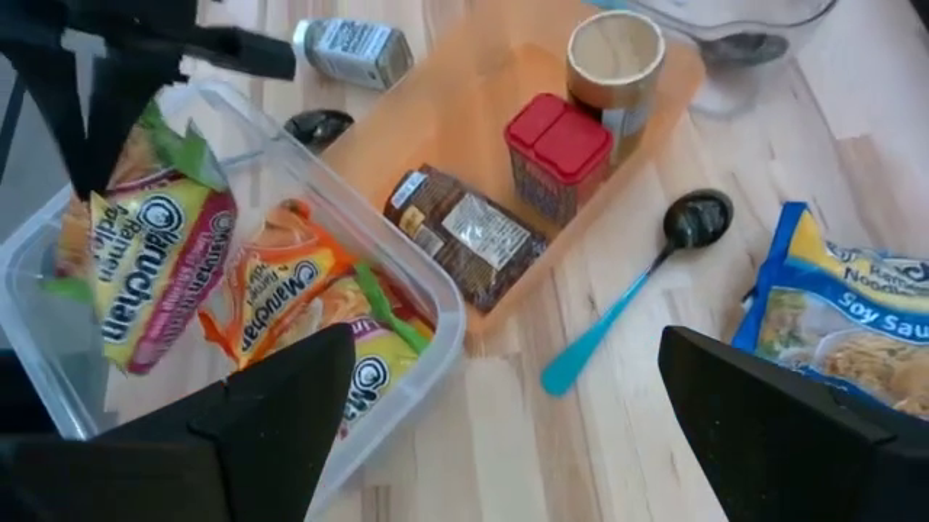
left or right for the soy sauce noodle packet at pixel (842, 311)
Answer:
Right.
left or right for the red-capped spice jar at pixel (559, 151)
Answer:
Right.
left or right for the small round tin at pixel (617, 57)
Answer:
Right.
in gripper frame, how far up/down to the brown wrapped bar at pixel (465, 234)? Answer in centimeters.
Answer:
Down 5.7 cm.
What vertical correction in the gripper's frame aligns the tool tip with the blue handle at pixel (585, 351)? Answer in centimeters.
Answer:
Down 12.4 cm.
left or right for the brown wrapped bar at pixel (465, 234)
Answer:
Left.
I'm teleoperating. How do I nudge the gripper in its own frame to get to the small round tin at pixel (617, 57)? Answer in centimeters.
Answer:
Right 8.5 cm, up 7.2 cm, forward 22.2 cm.
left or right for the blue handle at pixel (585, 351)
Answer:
Right.
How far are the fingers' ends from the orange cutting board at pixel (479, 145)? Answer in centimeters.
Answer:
Roughly 33.3 cm.
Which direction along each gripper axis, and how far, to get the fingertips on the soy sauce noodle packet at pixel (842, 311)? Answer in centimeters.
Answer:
Right 21.7 cm, down 7.1 cm, forward 15.7 cm.
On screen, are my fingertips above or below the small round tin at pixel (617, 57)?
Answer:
Below.
